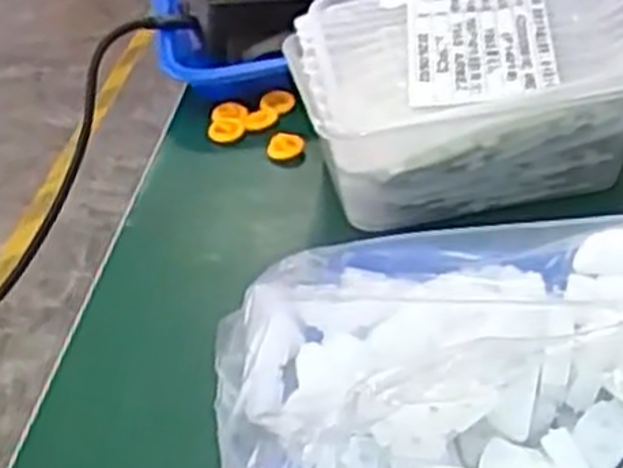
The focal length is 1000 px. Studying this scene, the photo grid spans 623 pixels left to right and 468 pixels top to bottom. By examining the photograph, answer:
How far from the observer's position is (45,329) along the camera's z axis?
1490 millimetres

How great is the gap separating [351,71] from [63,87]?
158.7 cm

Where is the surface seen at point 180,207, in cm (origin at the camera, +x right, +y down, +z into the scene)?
(-6.7, -1.4, 51.8)

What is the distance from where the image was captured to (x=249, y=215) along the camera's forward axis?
20.18 inches

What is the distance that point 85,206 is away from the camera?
5.520 feet

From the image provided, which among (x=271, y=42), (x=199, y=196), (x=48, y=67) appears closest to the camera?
(x=199, y=196)

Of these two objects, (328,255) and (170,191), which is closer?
(328,255)

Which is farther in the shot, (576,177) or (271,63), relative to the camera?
(271,63)

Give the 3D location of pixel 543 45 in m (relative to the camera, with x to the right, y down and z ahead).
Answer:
(0.112, -0.091, 0.476)

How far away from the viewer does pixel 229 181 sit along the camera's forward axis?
53.2cm

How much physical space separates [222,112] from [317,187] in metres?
0.083

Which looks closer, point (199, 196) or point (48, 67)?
point (199, 196)

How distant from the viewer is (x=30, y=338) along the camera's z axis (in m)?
1.479

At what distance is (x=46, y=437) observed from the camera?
1.312 feet

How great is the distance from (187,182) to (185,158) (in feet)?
0.076

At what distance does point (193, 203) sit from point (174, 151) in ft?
0.149

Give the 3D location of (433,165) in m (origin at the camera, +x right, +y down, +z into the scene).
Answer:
(0.055, -0.031, 0.454)

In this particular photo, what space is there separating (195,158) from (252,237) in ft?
0.236

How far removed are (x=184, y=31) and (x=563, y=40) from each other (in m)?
0.245

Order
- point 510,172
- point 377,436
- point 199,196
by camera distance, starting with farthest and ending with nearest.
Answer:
point 199,196, point 510,172, point 377,436

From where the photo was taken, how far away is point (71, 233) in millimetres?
1653

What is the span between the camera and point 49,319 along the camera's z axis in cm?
151.2

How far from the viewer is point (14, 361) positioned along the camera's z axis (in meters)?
1.430
